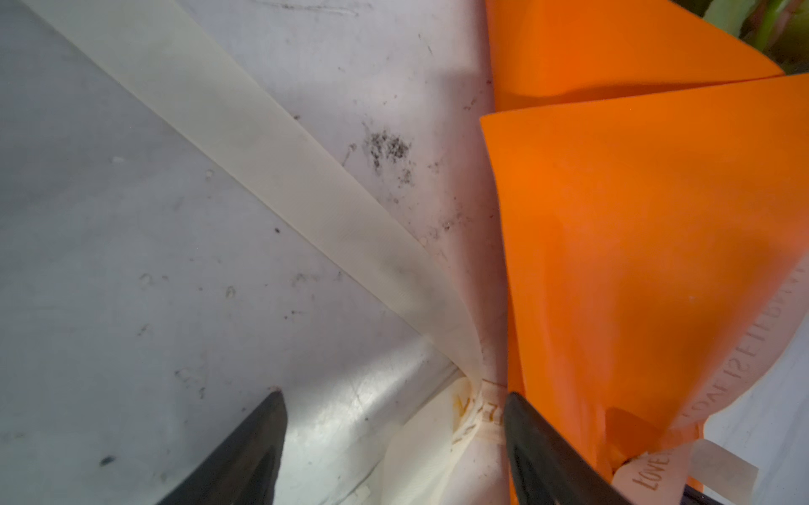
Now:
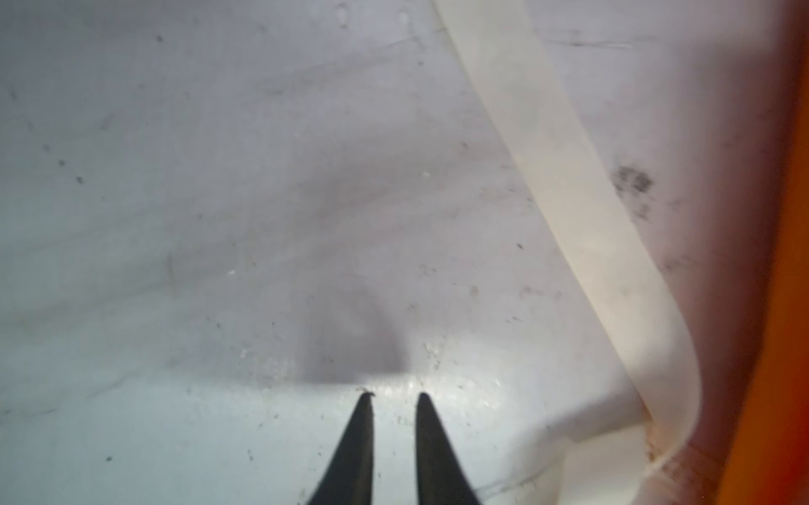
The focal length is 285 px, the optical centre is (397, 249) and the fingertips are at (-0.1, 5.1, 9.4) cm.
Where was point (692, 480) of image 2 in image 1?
[501, 415]
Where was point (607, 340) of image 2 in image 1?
[390, 309]
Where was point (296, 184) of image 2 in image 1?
out of view
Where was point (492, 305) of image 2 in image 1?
[259, 303]
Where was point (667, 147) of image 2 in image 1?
[413, 112]
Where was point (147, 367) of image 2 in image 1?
out of view
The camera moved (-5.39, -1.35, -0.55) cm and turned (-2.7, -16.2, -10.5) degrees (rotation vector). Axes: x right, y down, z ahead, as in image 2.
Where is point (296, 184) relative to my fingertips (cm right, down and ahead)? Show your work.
Same point in image 1: out of view, so can't triangulate
Depth ≈ 9.1 cm
Right of the camera ≈ -3.2 cm
Down from the camera ≈ -1.9 cm
Offset = (right, down, depth) − fingertips = (-3.2, -1.9, 9.1) − (-0.1, 5.1, 9.4) = (-3.1, -7.0, -0.3) cm
Between the fingers? no
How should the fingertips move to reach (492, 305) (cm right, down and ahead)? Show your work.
Same point in image 1: (259, 303)
Lens distortion: small
Corrected for the turn = (259, 303) rotated by (2.7, 16.2, 10.5) degrees = (343, 268)
Shift in x = 343 − 492 = -149 px
Pixels from centre = 343 − 397 = -54 px
Depth = (focal length × move right − pixels from centre × move ahead) / shift = (285 × (-5.39) − (-54) × (-0.55)) / (-149) = (-1536.15 − 29.7) / (-149) = -1565.85 / (-149) = 10.5 cm
Right of the camera ≈ 3.5 cm
Down from the camera ≈ 1.9 cm
Offset = (right, down, depth) − fingertips = (3.5, 1.9, 10.5) − (-0.1, 5.1, 9.4) = (3.6, -3.2, 1.1) cm
Between the fingers? no
